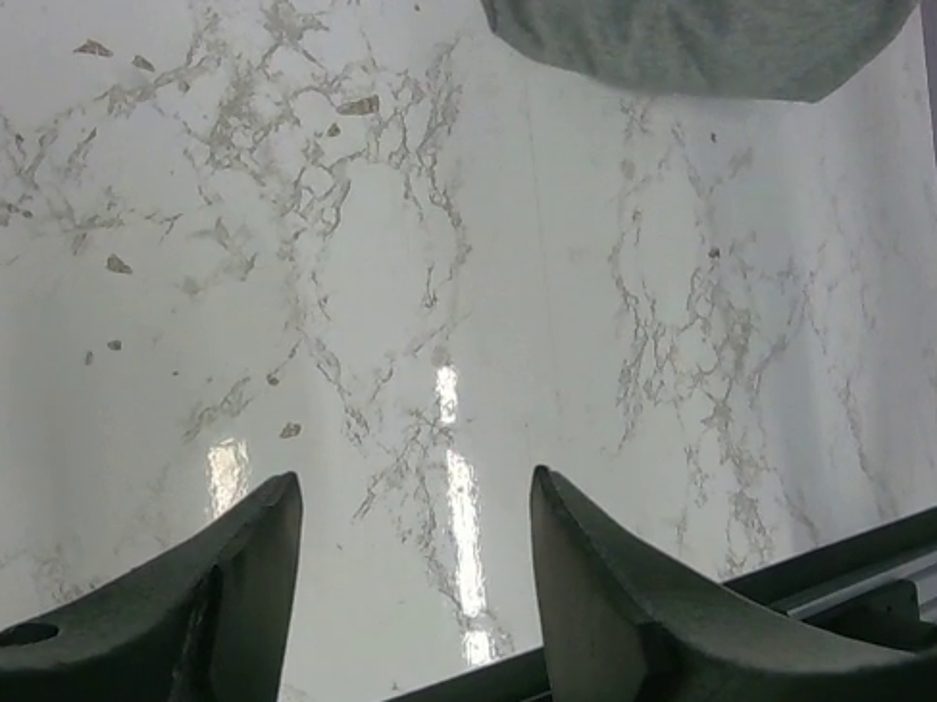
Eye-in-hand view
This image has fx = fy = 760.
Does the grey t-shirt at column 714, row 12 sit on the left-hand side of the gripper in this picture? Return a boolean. false
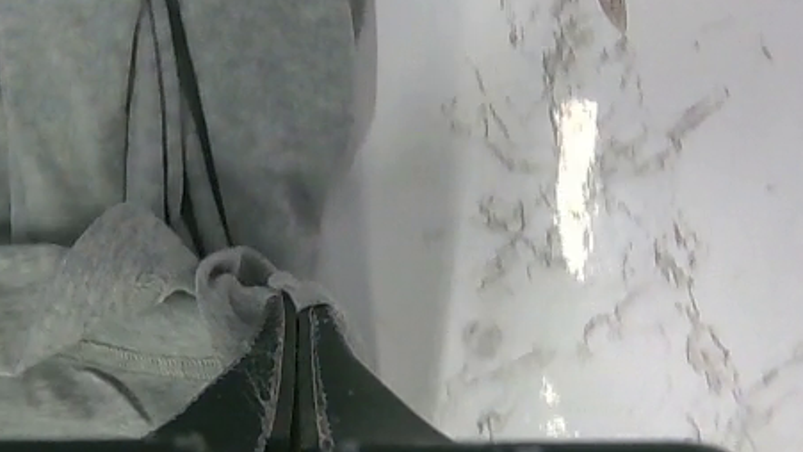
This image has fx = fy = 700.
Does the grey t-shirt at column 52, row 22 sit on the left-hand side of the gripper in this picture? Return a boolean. true
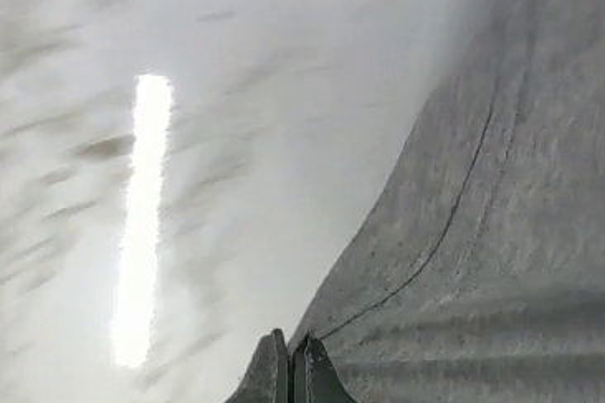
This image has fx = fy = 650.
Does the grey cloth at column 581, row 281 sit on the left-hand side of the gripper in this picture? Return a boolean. false
